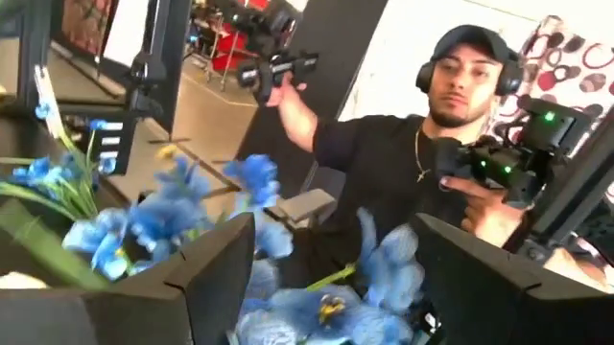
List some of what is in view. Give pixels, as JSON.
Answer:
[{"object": "green stem", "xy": [29, 240]}, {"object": "person", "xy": [422, 144]}, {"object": "blue spray", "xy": [317, 302]}]

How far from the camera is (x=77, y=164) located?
51.9 cm

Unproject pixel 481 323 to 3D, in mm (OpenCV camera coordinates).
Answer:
(40, 34, 71)

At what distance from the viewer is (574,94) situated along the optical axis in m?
1.573

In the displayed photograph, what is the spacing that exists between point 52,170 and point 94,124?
31.1 cm

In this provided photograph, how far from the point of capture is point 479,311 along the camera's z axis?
71mm

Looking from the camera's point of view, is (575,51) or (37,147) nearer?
(37,147)

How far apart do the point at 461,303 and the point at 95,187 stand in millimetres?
612

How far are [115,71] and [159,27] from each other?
8.363 feet

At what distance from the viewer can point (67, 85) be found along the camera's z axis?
2874mm

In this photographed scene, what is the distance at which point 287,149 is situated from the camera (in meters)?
2.453

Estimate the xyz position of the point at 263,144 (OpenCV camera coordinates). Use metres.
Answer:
(-0.382, -0.261, 2.607)

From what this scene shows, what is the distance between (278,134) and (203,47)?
122.02 inches

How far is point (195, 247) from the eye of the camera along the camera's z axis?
0.247 ft

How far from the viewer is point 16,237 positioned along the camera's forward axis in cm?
39.7

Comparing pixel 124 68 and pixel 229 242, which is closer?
pixel 229 242

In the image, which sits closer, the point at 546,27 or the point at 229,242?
the point at 229,242

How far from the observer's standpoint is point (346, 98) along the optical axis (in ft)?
6.675
